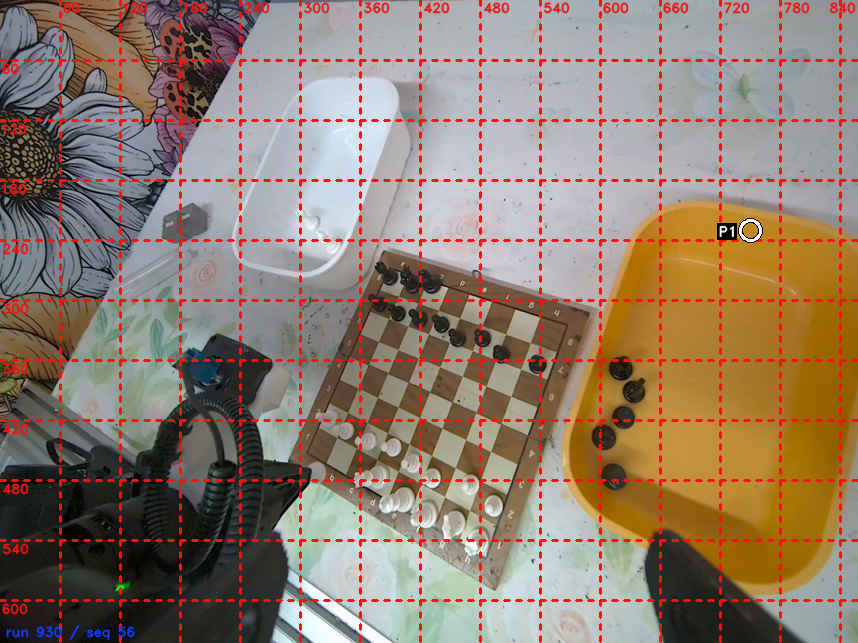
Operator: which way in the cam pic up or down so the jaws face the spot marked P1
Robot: up
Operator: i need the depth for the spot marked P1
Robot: 291 millimeters
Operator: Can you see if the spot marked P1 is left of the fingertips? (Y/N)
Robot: N
